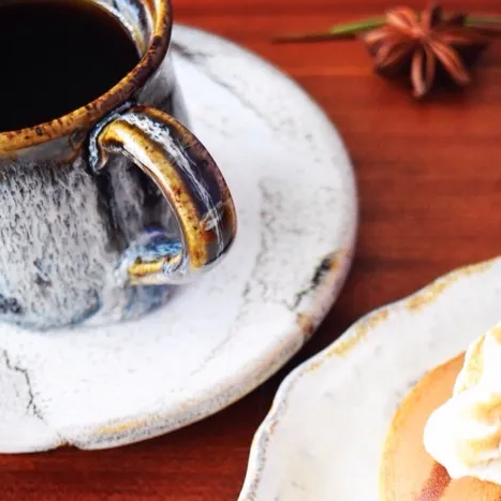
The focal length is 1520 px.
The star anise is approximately 3.1 cm in width.
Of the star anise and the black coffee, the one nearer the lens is the black coffee.
